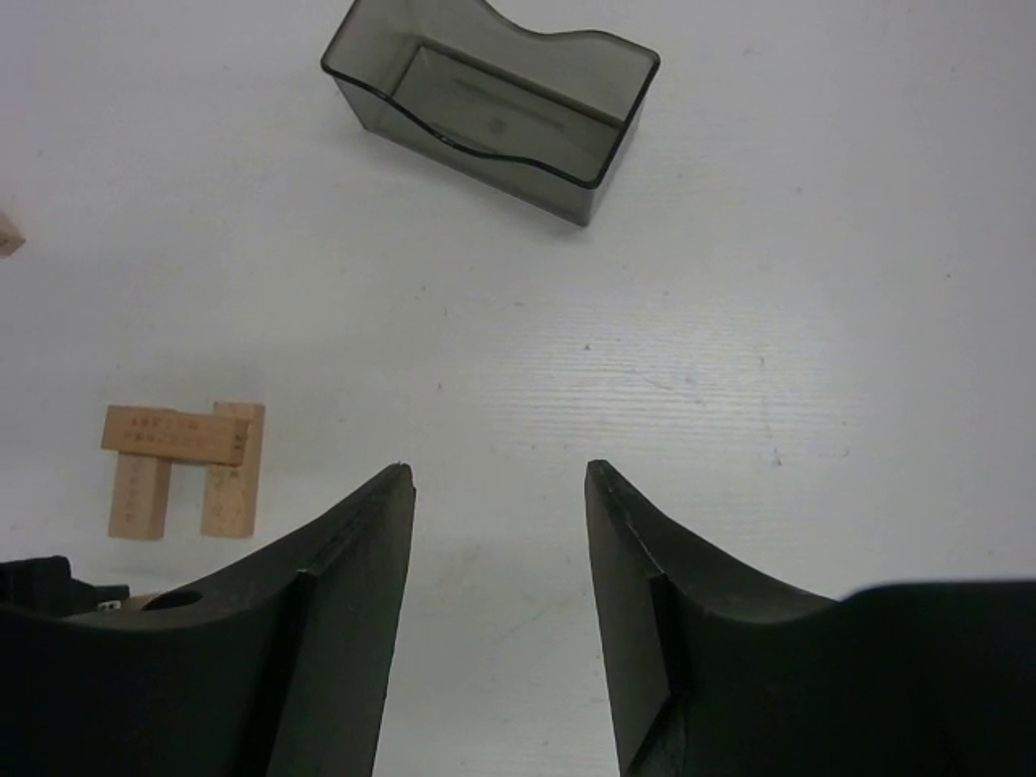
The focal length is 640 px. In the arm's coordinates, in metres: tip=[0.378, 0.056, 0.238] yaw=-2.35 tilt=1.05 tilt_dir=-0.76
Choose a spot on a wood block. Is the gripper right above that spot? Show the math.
Wood block: pixel (232, 486)
Spot straight below the gripper: (532, 494)
Error right in the picture ≈ -0.167 m
Error up in the picture ≈ 0.007 m
Picture right, in the arm's axes = (cos(yaw), sin(yaw)) = (cos(-2.35), sin(-2.35)) = (-0.703, -0.711)
Picture up, in the arm's axes = (-sin(yaw), cos(yaw)) = (0.711, -0.703)
Move = error right × picture right + error up × picture up = -0.167 × (-0.703, -0.711) + 0.007 × (0.711, -0.703) = (0.122, 0.114) m
Goal = tip + move = (0.378, 0.056) + (0.122, 0.114) = (0.500, 0.170) m
Length of the move = √(0.122² + 0.114²) = 0.167 m
Lined up (within 0.02 m)? 0.167 ≥ 0.02, so no
